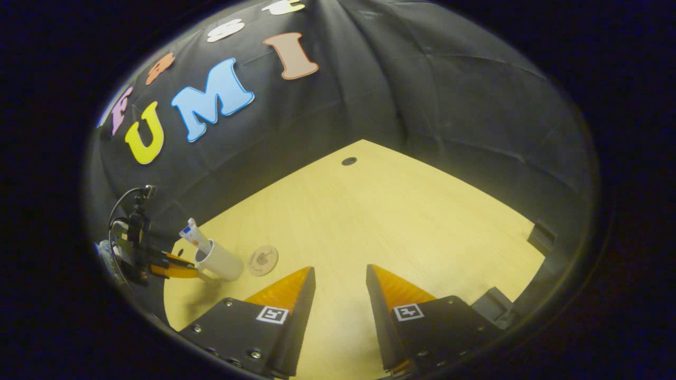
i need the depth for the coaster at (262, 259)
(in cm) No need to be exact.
34
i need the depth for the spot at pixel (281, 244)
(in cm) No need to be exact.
37
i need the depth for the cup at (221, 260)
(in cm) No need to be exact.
28
